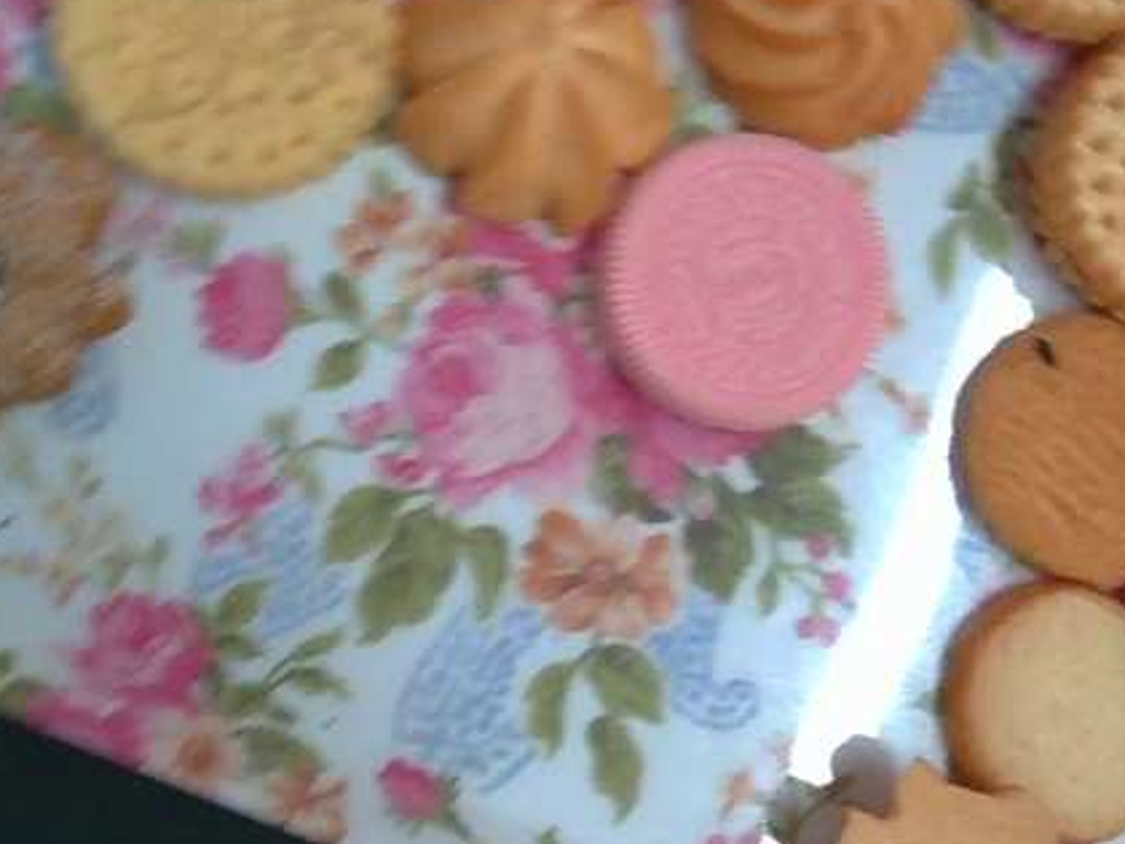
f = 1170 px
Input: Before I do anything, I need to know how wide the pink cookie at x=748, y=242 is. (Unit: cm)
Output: Approximately 4.4 centimetres.
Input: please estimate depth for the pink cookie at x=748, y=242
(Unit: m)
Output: It's 0.174 metres away.
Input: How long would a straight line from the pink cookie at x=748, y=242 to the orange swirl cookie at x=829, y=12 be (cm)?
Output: Roughly 3.4 centimetres in a straight line.
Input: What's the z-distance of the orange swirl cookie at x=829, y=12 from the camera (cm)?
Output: 16.8 centimetres.
